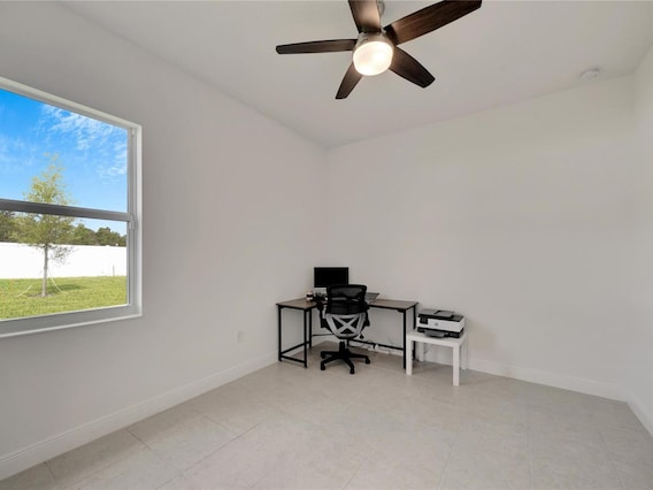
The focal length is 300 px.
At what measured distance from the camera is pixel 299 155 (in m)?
4.22

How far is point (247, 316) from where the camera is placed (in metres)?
3.43

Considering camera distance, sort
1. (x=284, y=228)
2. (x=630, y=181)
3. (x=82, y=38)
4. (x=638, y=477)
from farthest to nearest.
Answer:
(x=284, y=228) → (x=630, y=181) → (x=82, y=38) → (x=638, y=477)

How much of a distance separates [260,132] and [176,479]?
130 inches

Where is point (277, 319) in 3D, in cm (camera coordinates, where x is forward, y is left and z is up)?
(381, 62, -95)

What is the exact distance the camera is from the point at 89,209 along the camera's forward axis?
90.2 inches

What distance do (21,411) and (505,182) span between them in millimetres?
4531

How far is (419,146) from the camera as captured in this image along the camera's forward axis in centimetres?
388

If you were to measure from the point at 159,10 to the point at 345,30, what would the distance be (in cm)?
132

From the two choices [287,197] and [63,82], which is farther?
[287,197]

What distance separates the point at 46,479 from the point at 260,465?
1271mm

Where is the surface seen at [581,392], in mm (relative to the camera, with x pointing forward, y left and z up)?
(2869, -2489, -1444)

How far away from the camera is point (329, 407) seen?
2.66 m

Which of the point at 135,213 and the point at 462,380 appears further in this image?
the point at 462,380

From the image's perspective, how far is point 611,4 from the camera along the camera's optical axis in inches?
76.6

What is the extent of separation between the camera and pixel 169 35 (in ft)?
7.66

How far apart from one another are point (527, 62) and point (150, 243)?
3.61 m

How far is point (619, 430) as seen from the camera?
2263 mm

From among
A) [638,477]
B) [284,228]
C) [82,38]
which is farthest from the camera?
[284,228]

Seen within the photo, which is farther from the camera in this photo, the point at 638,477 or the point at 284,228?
the point at 284,228

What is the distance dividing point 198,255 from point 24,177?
4.32ft

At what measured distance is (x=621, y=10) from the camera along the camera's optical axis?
200cm

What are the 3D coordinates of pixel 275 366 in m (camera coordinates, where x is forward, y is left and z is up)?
(3.62, 0.62, -1.47)
